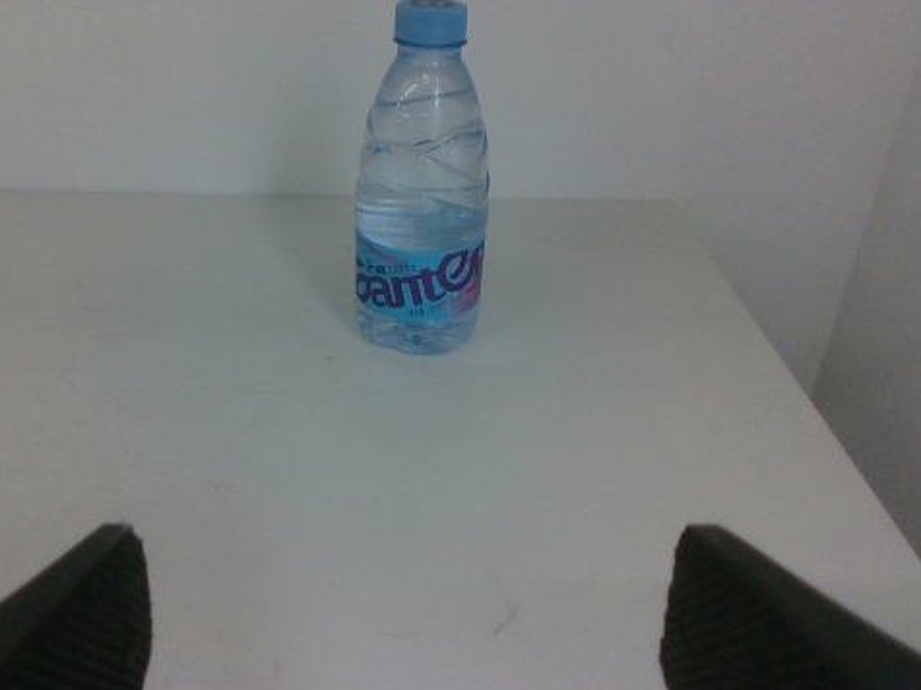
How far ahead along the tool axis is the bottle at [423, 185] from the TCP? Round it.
31cm.
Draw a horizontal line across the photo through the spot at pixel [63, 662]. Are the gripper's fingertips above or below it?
Above.
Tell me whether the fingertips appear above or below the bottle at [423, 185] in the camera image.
Below.
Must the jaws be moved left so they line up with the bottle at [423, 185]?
No.
